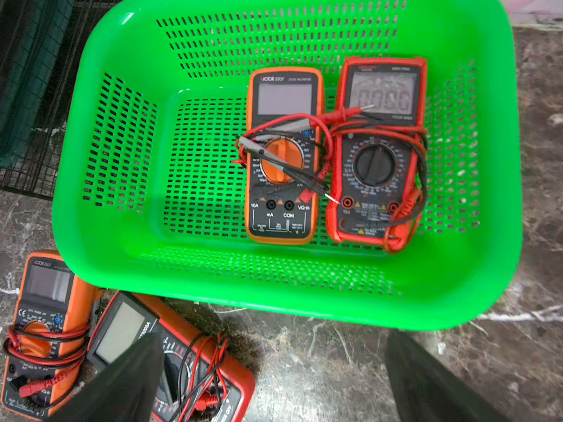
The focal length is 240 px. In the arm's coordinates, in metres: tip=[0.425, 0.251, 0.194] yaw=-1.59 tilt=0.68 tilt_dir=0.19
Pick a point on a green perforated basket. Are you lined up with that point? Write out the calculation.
Green perforated basket: pixel (284, 304)
Spot straight below the gripper: (292, 309)
Gap right in the picture ≈ -0.006 m
Gap up in the picture ≈ 0.003 m
Picture right, in the arm's axes = (cos(yaw), sin(yaw)) = (cos(-1.59), sin(-1.59)) = (-0.019, -1.000)
Picture up, in the arm's axes = (-sin(yaw), cos(yaw)) = (1.000, -0.019)
Move = gap right * picture right + gap up * picture up = -0.006 * (-0.019, -1.000) + 0.003 * (1.000, -0.019) = (0.003, 0.006) m
Goal = tip + move = (0.425, 0.251) + (0.003, 0.006) = (0.428, 0.257) m
Length of the move = sqrt(0.003^2 + 0.006^2) = 0.007 m
Lined up (within 0.02 m)? 0.007 < 0.02, so yes
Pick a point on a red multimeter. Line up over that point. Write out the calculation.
Red multimeter: pixel (376, 154)
Spot straight below the gripper: (292, 309)
Gap right in the picture ≈ 0.075 m
Gap up in the picture ≈ 0.122 m
Picture right, in the arm's axes = (cos(yaw), sin(yaw)) = (cos(-1.59), sin(-1.59)) = (-0.019, -1.000)
Picture up, in the arm's axes = (-sin(yaw), cos(yaw)) = (1.000, -0.019)
Move = gap right * picture right + gap up * picture up = 0.075 * (-0.019, -1.000) + 0.122 * (1.000, -0.019) = (0.121, -0.077) m
Goal = tip + move = (0.425, 0.251) + (0.121, -0.077) = (0.546, 0.174) m
Length of the move = sqrt(0.121^2 + (-0.077)^2) = 0.143 m
Already lined up (within 0.02 m)? 0.143 >= 0.02, so no
